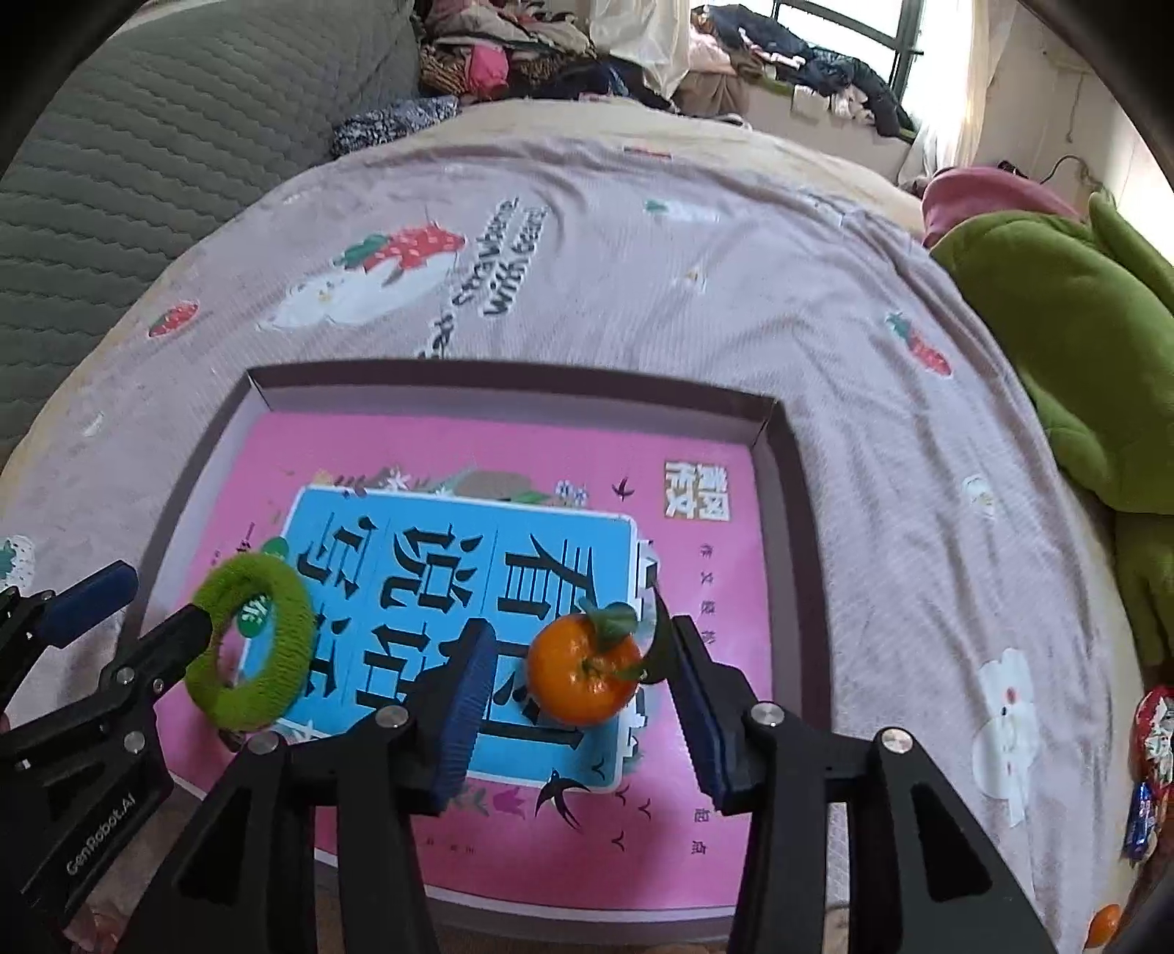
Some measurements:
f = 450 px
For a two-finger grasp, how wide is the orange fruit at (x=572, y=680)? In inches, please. roughly 1.4 inches
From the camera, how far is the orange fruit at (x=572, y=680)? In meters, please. About 0.134 meters.
